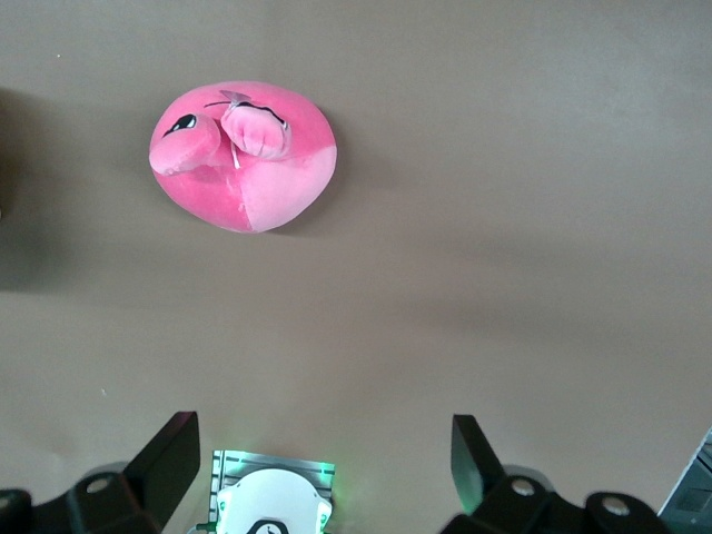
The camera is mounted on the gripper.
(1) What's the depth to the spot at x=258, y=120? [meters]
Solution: About 0.329 meters
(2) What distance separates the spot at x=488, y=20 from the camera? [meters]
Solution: About 0.472 meters
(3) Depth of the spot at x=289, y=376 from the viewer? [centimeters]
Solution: About 63.3 centimeters
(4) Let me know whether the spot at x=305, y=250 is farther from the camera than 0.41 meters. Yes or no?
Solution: Yes
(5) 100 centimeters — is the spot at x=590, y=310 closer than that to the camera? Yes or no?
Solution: Yes
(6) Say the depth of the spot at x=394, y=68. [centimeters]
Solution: About 48.8 centimeters
